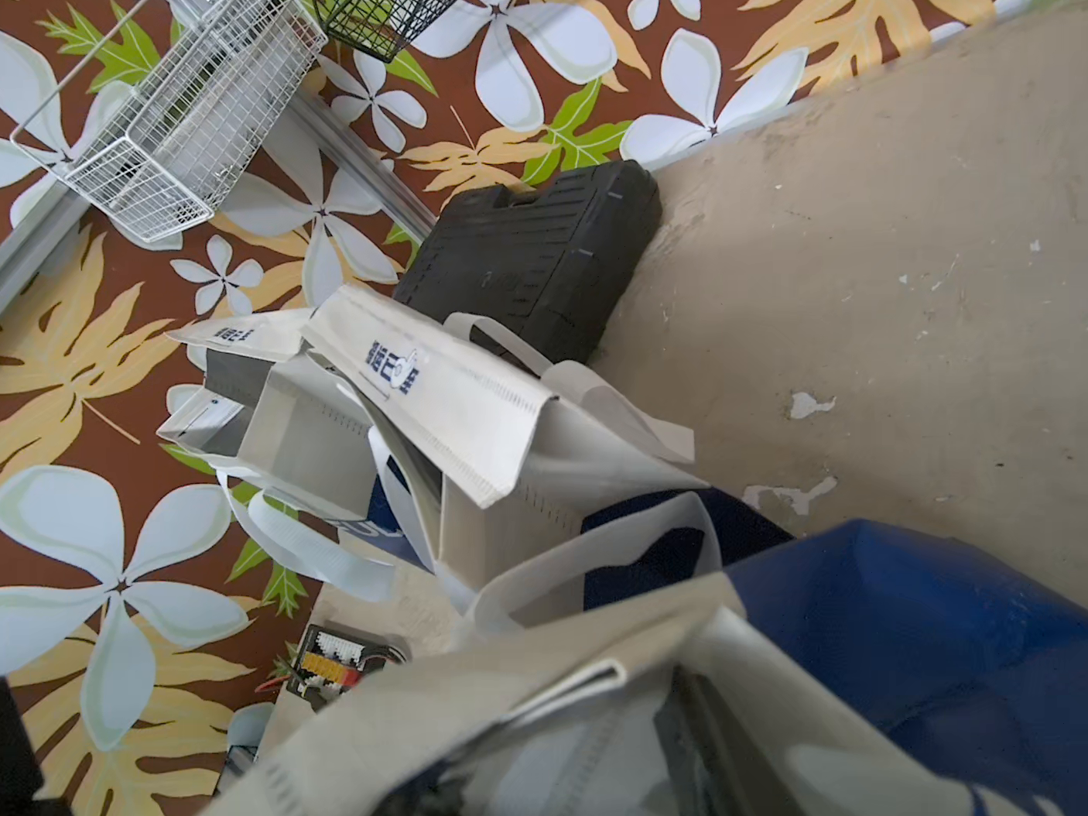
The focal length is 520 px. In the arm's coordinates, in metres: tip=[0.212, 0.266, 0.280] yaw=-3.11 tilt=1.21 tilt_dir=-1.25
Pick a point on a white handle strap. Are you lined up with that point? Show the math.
White handle strap: at (289, 540)
Where the gripper would land if it went straight down: (549, 712)
Gap right in the picture: about -0.246 m
Gap up in the picture: about 0.120 m
Picture right, in the arm's axes = (cos(yaw), sin(yaw)) = (cos(-3.11), sin(-3.11)) = (-1.000, -0.032)
Picture up, in the arm's axes = (-sin(yaw), cos(yaw)) = (0.032, -1.000)
Move = gap right * picture right + gap up * picture up = -0.246 * (-1.000, -0.032) + 0.120 * (0.032, -1.000) = (0.250, -0.112) m
Target = tip + move = (0.212, 0.266) + (0.250, -0.112) = (0.462, 0.154) m
Length of the move = sqrt(0.250^2 + (-0.112)^2) = 0.274 m
Lined up (within 0.02 m)? 0.274 >= 0.02, so no
